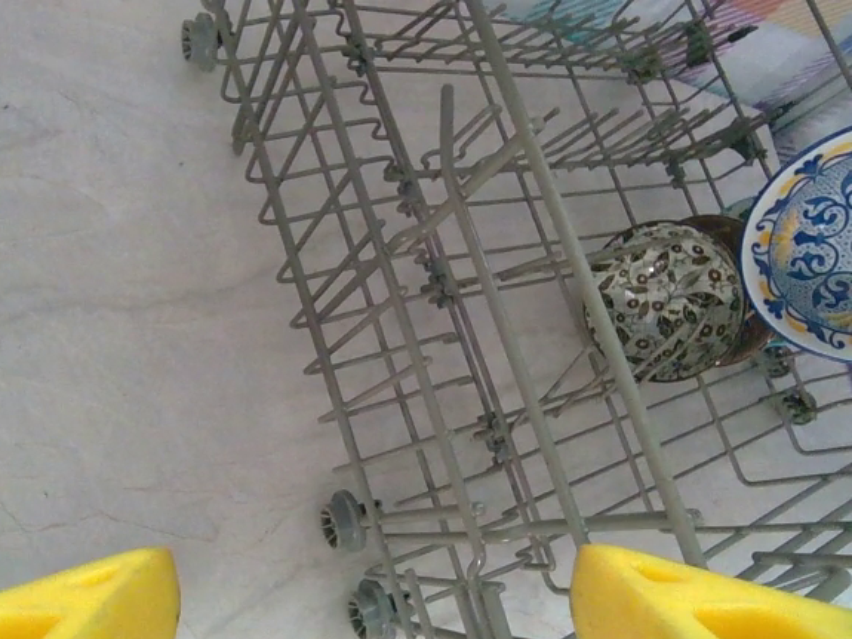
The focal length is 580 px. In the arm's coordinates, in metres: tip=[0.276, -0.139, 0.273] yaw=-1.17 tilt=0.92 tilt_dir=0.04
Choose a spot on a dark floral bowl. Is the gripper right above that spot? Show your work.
Dark floral bowl: pixel (667, 297)
Going straight down, the gripper lands at: (168, 588)
Error right in the image ≈ 0.301 m
Error up in the image ≈ 0.188 m
Image right, in the arm's axes = (cos(yaw), sin(yaw)) = (cos(-1.17), sin(-1.17)) = (0.390, -0.921)
Image up, in the arm's axes = (-sin(yaw), cos(yaw)) = (0.921, 0.390)
Move = error right * image right + error up * image up = 0.301 * (0.390, -0.921) + 0.188 * (0.921, 0.390) = (0.291, -0.204) m
Goal = tip + move = (0.276, -0.139) + (0.291, -0.204) = (0.567, -0.343) m
Distance to move = sqrt(0.291^2 + (-0.204)^2) = 0.355 m
Lined up (within 0.02 m)? 0.355 >= 0.02, so no
